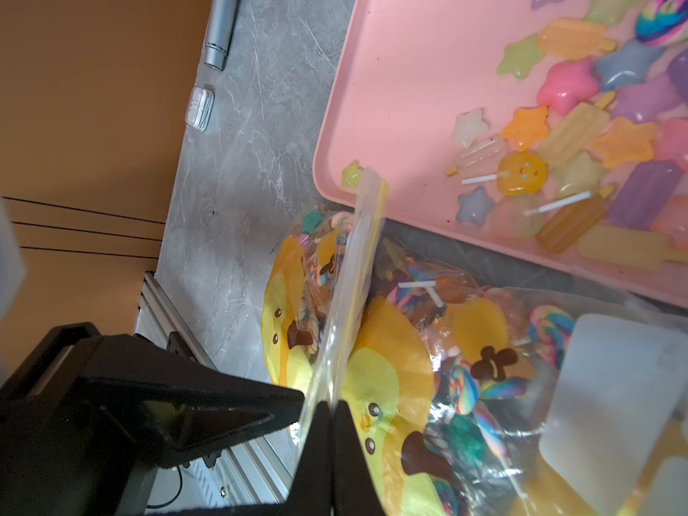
The sideways correction needed to align the end effector with the pink tray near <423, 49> is 0.06 m to the right.
Distance from the claw tips to the ziploc bag near <529, 402> is estimated at 0.08 m.
Measured along the approach axis, the fingertips are short of the pink tray by 0.18 m.
